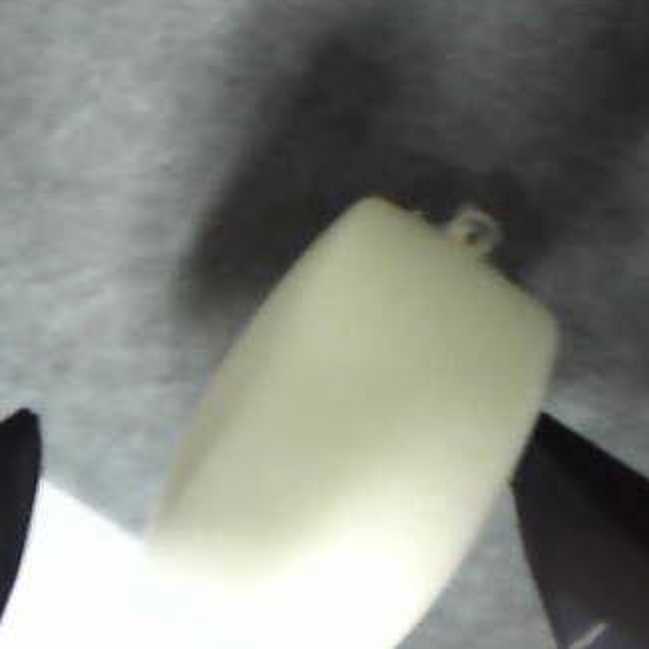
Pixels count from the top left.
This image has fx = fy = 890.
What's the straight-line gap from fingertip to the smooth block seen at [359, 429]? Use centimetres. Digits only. 2.7
